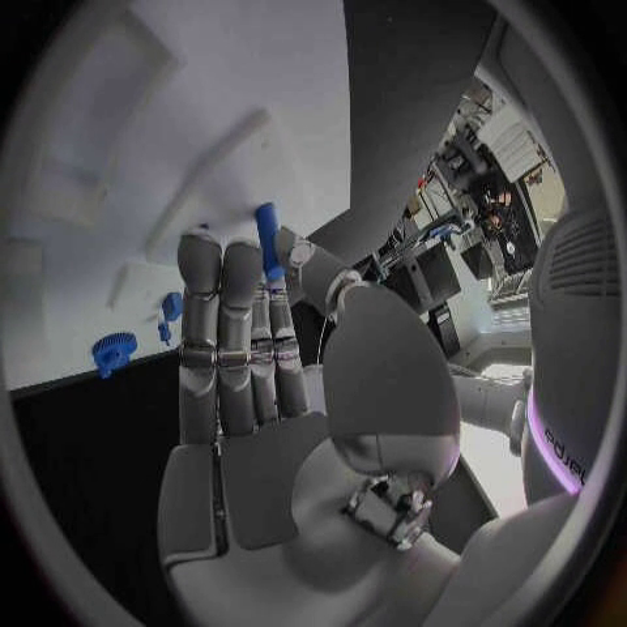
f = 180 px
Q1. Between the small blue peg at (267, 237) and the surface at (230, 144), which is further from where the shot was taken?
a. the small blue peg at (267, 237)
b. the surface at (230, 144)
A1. a

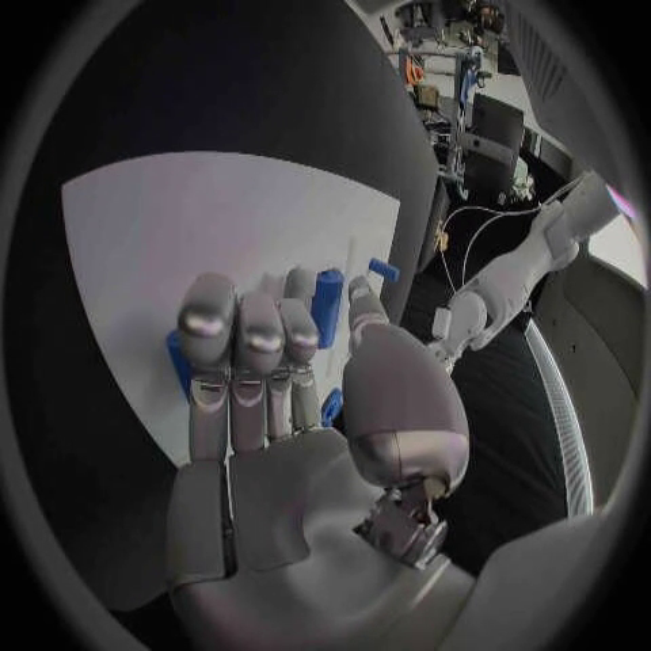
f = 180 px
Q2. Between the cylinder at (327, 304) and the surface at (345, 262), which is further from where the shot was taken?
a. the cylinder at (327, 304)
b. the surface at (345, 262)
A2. b

